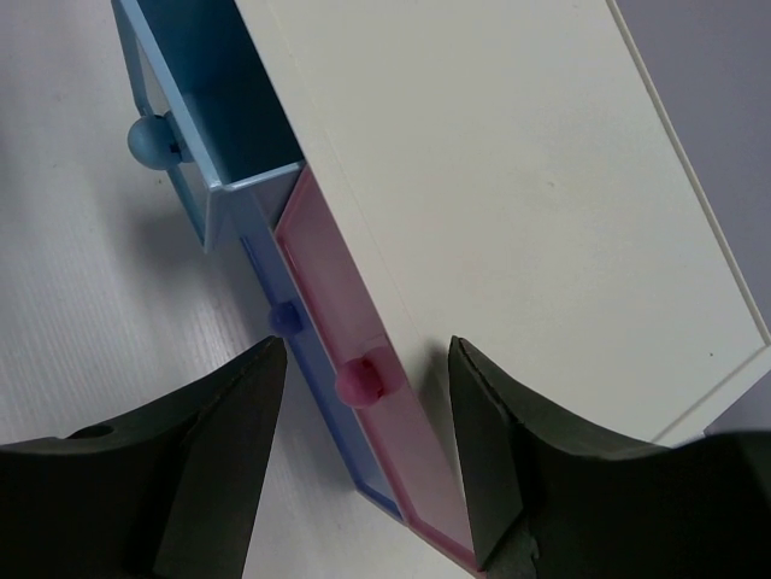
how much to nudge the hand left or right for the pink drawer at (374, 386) right: 0.2cm
